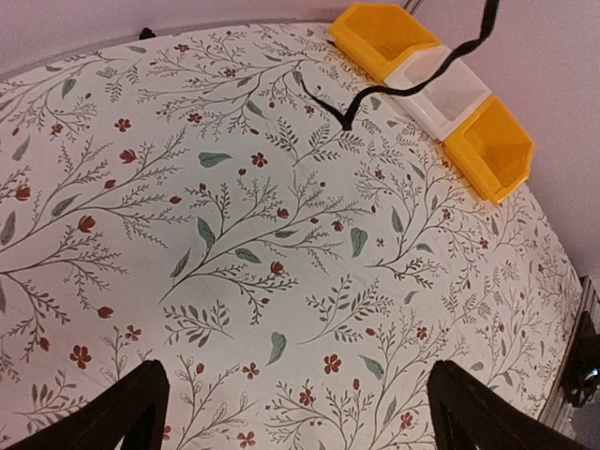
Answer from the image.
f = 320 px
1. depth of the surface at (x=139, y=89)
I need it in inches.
I'd estimate 11.7 in.
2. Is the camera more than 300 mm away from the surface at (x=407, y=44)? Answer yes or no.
yes
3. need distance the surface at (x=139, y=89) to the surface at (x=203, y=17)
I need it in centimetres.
Best guess: 19.2 cm.
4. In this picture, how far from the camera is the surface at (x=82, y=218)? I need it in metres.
0.223 m from the camera.
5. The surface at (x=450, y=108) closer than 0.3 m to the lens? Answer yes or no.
no
